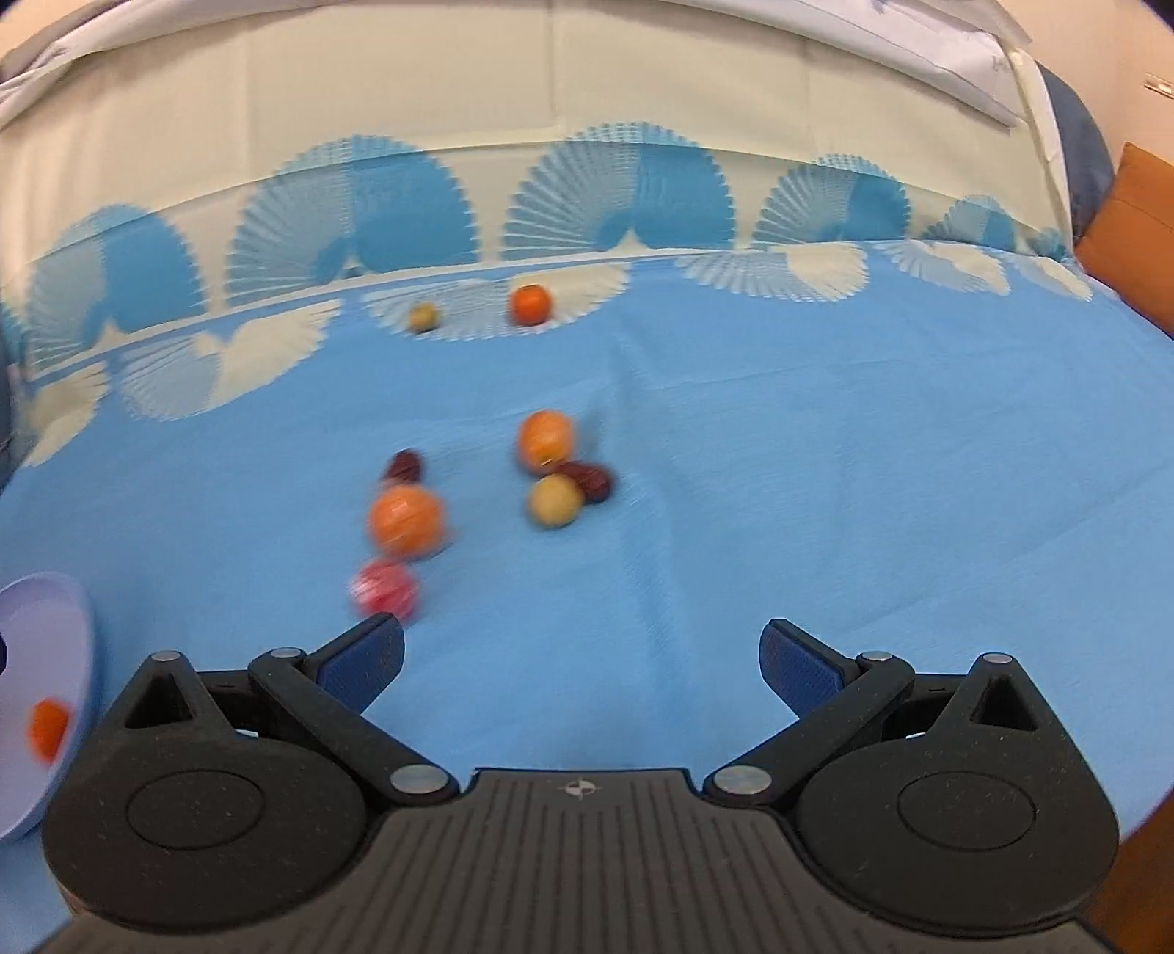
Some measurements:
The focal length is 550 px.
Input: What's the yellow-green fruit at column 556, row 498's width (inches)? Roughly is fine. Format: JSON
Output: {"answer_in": 1}
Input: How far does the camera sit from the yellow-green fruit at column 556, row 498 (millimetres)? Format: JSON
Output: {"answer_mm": 285}
